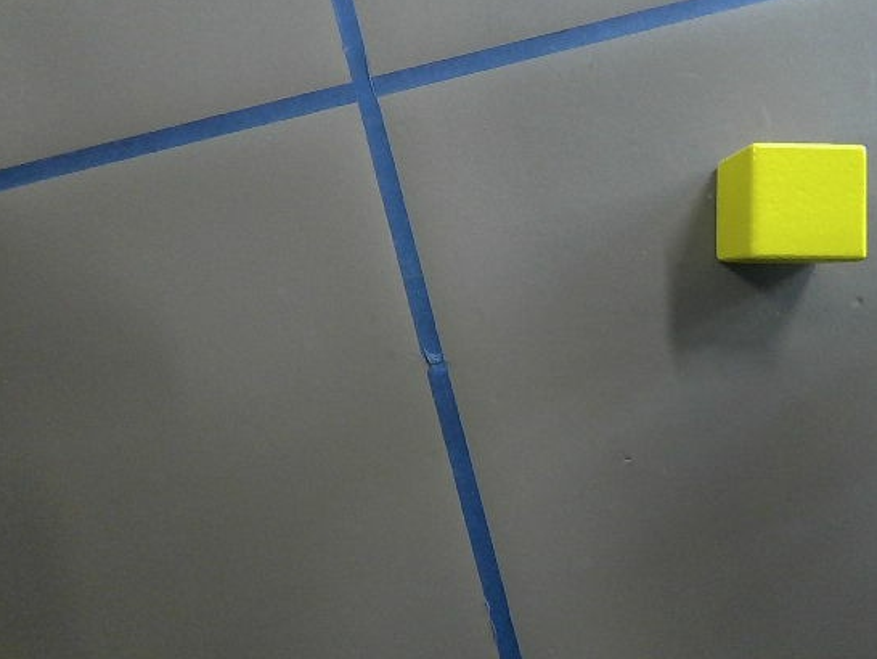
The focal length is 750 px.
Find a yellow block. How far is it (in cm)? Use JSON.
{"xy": [789, 196], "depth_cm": 31.4}
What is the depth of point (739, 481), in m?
0.357
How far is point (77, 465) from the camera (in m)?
0.345
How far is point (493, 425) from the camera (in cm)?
35.4
